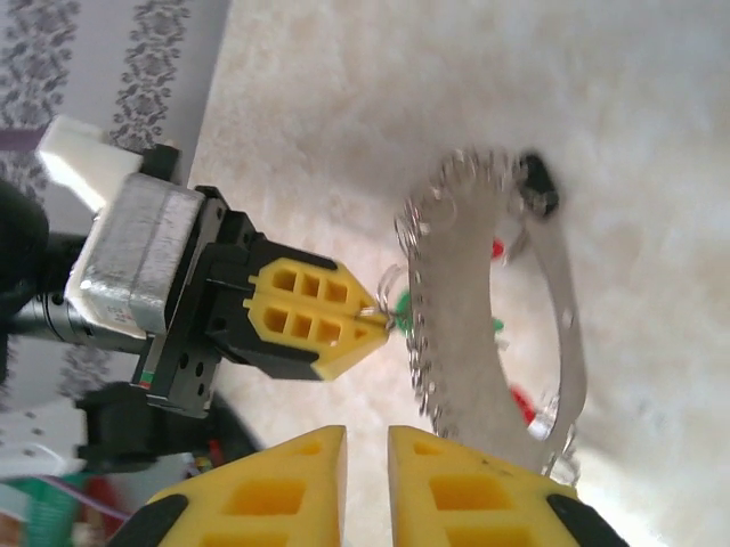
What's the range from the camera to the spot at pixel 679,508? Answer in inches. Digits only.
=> 8.4
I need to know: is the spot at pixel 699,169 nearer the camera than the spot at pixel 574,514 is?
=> No.
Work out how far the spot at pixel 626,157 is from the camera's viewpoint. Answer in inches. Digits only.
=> 9.6
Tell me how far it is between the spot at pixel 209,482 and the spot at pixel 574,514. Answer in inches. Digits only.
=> 2.0
